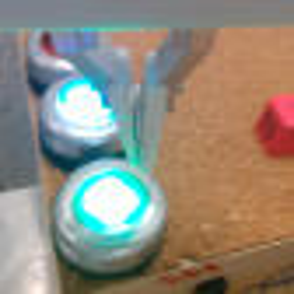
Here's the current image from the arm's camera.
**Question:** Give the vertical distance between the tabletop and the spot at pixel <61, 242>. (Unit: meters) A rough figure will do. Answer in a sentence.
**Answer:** Its height is 0.02m.

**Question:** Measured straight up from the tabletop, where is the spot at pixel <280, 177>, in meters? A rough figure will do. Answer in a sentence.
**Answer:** Its height is 0.00m.

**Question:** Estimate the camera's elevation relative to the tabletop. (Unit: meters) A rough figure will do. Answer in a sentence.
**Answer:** The camera is at 0.23m.

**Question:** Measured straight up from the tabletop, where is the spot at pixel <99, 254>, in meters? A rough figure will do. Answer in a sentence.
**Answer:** Its height is 0.03m.

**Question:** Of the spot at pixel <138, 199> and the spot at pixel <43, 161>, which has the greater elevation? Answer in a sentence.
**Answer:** The spot at pixel <138, 199> is higher.

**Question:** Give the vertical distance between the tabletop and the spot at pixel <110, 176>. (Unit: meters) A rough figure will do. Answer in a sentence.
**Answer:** It's 0.04m up.

